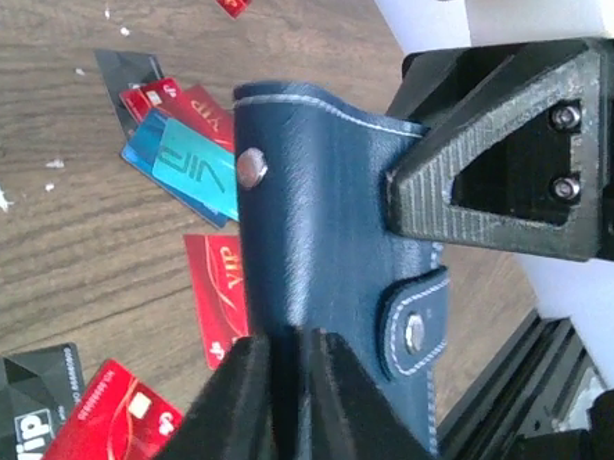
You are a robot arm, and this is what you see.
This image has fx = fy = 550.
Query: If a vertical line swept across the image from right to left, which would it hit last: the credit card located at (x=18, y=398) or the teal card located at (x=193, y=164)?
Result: the credit card
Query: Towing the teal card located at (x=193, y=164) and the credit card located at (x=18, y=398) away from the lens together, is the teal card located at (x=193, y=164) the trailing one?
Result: no
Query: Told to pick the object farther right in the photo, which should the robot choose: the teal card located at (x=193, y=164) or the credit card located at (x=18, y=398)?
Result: the teal card
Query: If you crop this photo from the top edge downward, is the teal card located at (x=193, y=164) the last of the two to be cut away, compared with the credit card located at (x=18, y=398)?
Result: no
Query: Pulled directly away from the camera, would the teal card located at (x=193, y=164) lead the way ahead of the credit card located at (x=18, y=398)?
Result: yes
